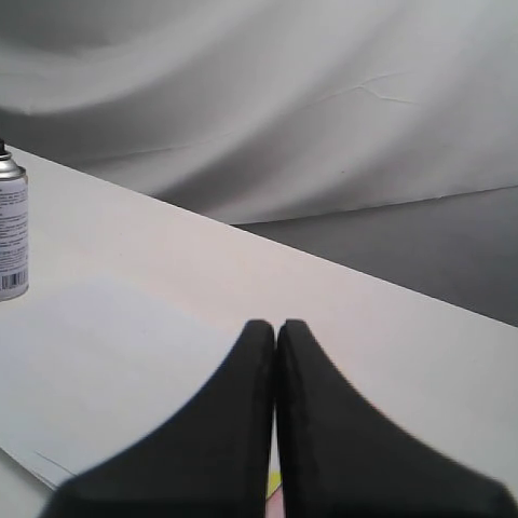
The distance between the lens and the paper @ <68, 378> is 44.7 cm.
The horizontal offset in the image from the tool tip to the paper @ <68, 378> is 16.5 cm to the left.
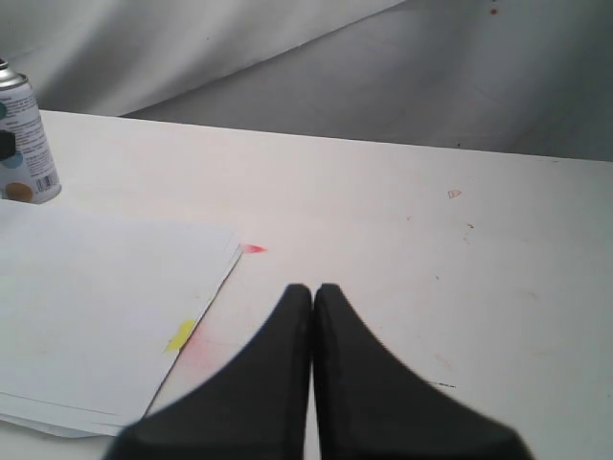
The distance between the lens and the paper @ <101, 292> is 40.0 cm.
The horizontal offset in the image from the tool tip to the paper @ <101, 292> is 17.1 cm to the left.
